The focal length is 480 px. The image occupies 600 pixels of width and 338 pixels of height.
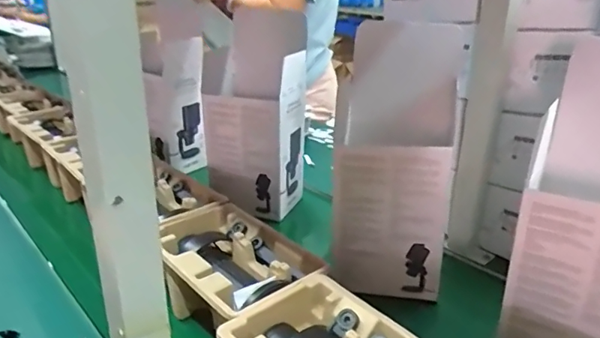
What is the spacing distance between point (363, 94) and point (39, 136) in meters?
0.733

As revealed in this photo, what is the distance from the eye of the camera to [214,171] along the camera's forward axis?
0.889 meters

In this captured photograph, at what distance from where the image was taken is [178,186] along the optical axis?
774 millimetres

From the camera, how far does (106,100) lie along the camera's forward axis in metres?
0.462

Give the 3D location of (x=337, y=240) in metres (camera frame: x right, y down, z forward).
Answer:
(0.052, 0.099, 0.671)

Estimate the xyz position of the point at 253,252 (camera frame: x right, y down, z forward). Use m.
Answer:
(-0.061, 0.108, 0.625)

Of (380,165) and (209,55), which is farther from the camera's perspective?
(209,55)

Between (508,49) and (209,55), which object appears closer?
(508,49)

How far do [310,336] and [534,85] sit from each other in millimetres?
477

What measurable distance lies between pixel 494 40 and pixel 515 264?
1.055 feet

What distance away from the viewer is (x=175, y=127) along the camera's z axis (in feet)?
3.444

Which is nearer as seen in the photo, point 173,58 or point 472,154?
point 472,154

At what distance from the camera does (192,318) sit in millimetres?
642

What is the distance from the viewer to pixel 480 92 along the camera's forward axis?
2.335ft

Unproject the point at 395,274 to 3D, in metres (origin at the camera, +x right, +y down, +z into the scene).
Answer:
(0.133, 0.147, 0.671)

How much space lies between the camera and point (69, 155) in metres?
0.862

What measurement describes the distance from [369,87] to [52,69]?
6.317 feet

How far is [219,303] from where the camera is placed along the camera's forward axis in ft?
1.671

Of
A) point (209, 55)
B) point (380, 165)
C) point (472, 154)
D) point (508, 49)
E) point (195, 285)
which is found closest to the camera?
point (195, 285)

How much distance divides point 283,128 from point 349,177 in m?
0.249

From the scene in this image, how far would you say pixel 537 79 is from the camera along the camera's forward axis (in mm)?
675

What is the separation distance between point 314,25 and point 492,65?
70.1 centimetres

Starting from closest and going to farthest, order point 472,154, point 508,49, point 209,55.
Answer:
point 508,49 < point 472,154 < point 209,55
